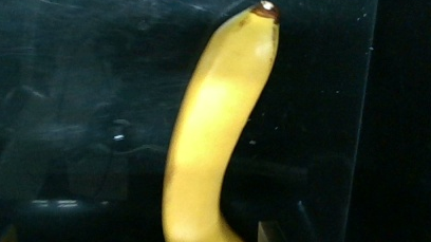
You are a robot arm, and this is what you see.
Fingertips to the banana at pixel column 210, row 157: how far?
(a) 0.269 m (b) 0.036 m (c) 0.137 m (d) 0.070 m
(d)
